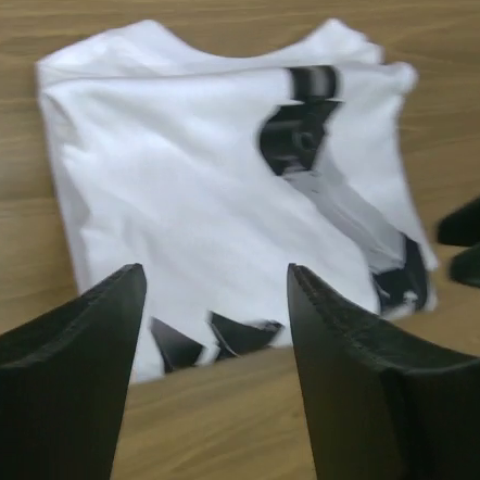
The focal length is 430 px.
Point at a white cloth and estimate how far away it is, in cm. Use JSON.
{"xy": [167, 186], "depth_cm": 25.2}
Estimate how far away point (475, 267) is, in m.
0.194
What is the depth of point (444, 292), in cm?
39.5
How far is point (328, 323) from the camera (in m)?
0.090
